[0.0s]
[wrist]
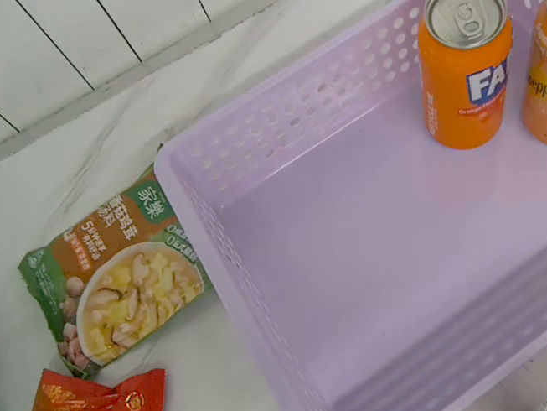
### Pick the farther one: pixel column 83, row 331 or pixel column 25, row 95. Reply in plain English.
Pixel column 25, row 95.

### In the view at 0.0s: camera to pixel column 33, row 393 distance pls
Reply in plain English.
Somewhere near 45.4 centimeters.

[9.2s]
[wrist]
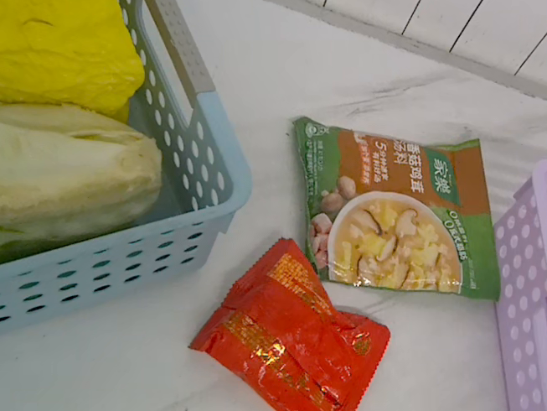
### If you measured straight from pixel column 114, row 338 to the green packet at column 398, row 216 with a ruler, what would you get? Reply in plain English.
19.8 centimeters or so.

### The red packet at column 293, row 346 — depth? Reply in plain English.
The red packet at column 293, row 346 sits about 32.1 centimeters away.

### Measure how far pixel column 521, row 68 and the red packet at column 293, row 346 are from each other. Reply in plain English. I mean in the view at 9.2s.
I get 38.0 centimeters.

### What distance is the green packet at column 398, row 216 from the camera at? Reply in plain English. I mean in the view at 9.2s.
Somewhere near 39.6 centimeters.

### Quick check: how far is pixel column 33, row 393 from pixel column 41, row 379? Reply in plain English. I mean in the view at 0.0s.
~2.1 centimeters

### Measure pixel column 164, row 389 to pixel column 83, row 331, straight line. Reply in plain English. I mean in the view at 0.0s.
Somewhere around 7.6 centimeters.

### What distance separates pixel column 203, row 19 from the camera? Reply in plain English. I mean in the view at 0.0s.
It's roughly 58.6 centimeters from the lens.

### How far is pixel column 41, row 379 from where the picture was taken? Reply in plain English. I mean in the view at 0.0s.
The depth is 44.1 centimeters.

